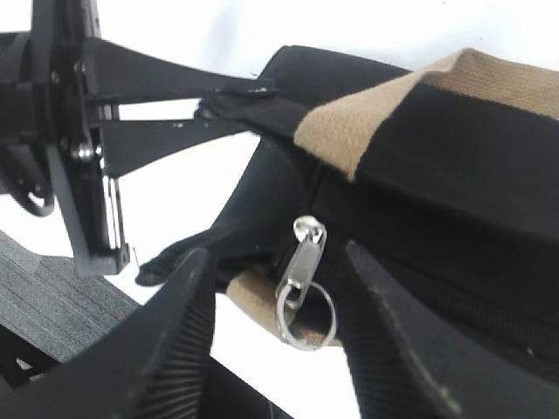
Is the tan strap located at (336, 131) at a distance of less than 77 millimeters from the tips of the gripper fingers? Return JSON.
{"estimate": true}
